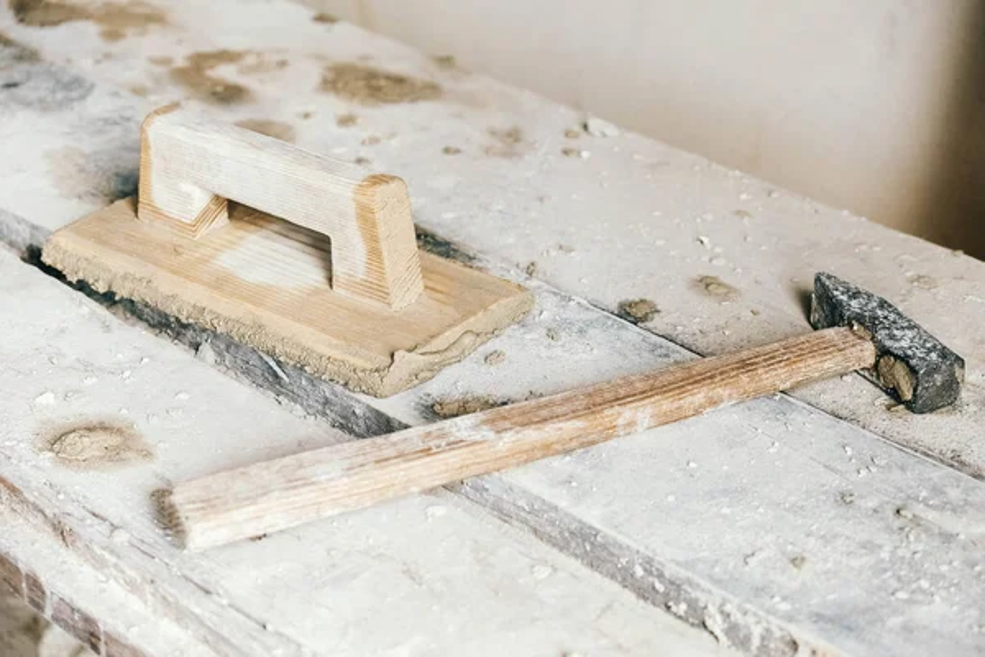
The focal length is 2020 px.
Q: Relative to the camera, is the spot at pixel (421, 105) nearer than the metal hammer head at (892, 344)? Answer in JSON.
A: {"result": false}
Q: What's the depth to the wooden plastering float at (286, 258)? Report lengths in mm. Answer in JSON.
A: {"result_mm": 815}
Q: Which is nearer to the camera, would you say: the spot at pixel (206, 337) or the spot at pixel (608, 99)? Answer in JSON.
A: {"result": "spot at pixel (206, 337)"}
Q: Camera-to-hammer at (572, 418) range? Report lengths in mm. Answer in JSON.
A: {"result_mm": 726}
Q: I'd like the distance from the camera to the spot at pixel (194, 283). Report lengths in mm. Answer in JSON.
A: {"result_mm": 805}
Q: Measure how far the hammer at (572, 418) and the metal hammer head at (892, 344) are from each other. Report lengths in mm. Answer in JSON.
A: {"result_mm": 136}
